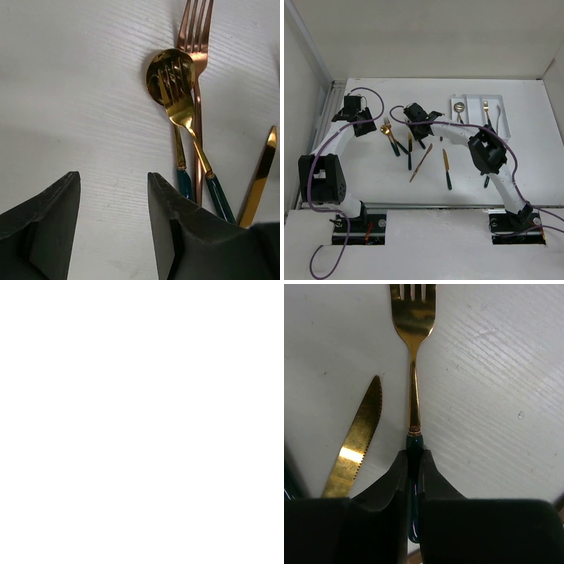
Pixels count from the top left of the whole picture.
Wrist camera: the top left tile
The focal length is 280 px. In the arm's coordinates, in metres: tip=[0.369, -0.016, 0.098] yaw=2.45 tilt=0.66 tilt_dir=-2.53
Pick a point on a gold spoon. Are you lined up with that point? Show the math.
Gold spoon: pixel (166, 68)
Where the gripper would land if lowered vertically: (94, 141)
Error right in the picture: about 0.053 m
Error up in the picture: about 0.057 m
Picture right, in the arm's axes = (cos(yaw), sin(yaw)) = (cos(2.45), sin(2.45)) = (-0.770, 0.638)
Picture up, in the arm's axes = (-sin(yaw), cos(yaw)) = (-0.638, -0.770)
Move = error right * picture right + error up * picture up = 0.053 * (-0.770, 0.638) + 0.057 * (-0.638, -0.770) = (-0.077, -0.010) m
Target = tip + move = (0.369, -0.016) + (-0.077, -0.010) = (0.292, -0.026) m
Distance to move = sqrt((-0.077)^2 + (-0.010)^2) = 0.078 m
Lined up (within 0.02 m)? 0.078 >= 0.02, so no
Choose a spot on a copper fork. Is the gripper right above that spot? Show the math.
Copper fork: pixel (196, 29)
Where the gripper would land if lowered vertically: (94, 141)
Error right in the picture: about 0.081 m
Error up in the picture: about 0.086 m
Picture right, in the arm's axes = (cos(yaw), sin(yaw)) = (cos(2.45), sin(2.45)) = (-0.770, 0.638)
Picture up, in the arm's axes = (-sin(yaw), cos(yaw)) = (-0.638, -0.770)
Move = error right * picture right + error up * picture up = 0.081 * (-0.770, 0.638) + 0.086 * (-0.638, -0.770) = (-0.117, -0.015) m
Target = tip + move = (0.369, -0.016) + (-0.117, -0.015) = (0.252, -0.031) m
Distance to move = sqrt((-0.117)^2 + (-0.015)^2) = 0.118 m
Lined up (within 0.02 m)? 0.118 >= 0.02, so no
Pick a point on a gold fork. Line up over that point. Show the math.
Gold fork: pixel (183, 111)
Where the gripper would land if lowered vertically: (94, 141)
Error right in the picture: about 0.070 m
Error up in the picture: about 0.023 m
Picture right, in the arm's axes = (cos(yaw), sin(yaw)) = (cos(2.45), sin(2.45)) = (-0.770, 0.638)
Picture up, in the arm's axes = (-sin(yaw), cos(yaw)) = (-0.638, -0.770)
Move = error right * picture right + error up * picture up = 0.070 * (-0.770, 0.638) + 0.023 * (-0.638, -0.770) = (-0.069, 0.027) m
Target = tip + move = (0.369, -0.016) + (-0.069, 0.027) = (0.300, 0.011) m
Distance to move = sqrt((-0.069)^2 + 0.027^2) = 0.074 m
Lined up before moving (within 0.02 m)? 0.074 >= 0.02, so no
